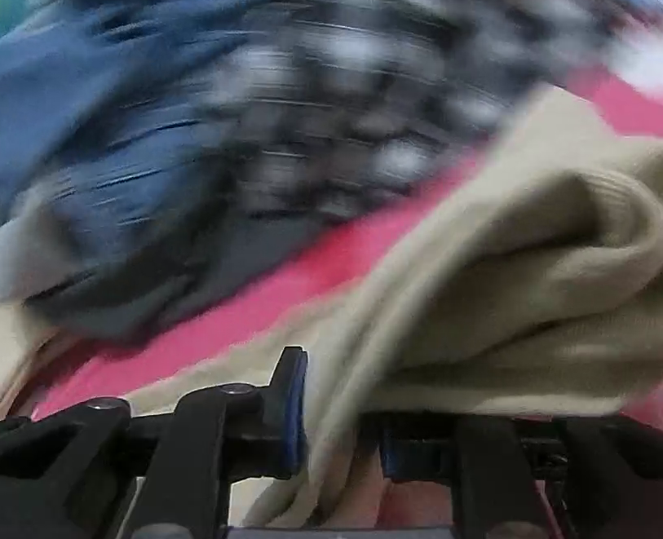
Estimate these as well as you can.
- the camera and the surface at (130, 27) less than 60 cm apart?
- Yes.
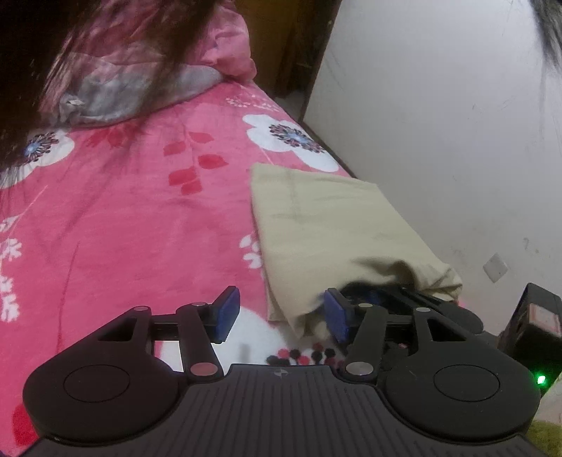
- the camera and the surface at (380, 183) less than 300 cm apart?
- Yes.
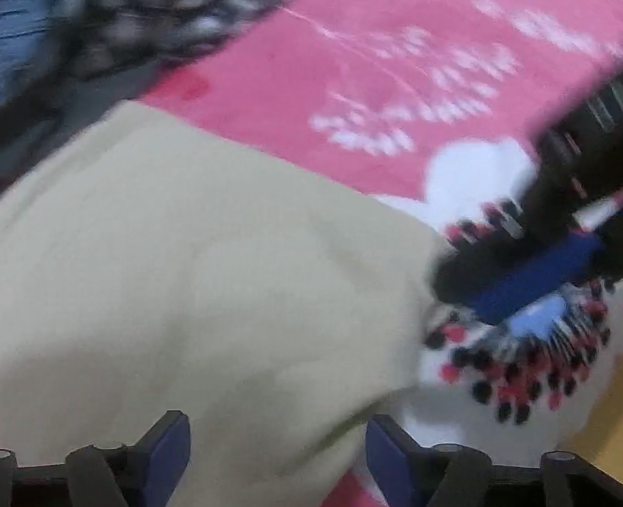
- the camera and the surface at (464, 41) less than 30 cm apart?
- No.
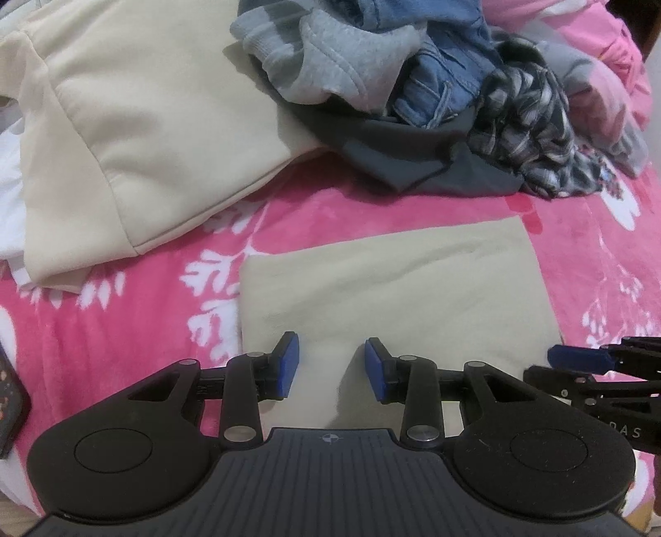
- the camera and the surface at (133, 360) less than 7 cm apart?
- No.
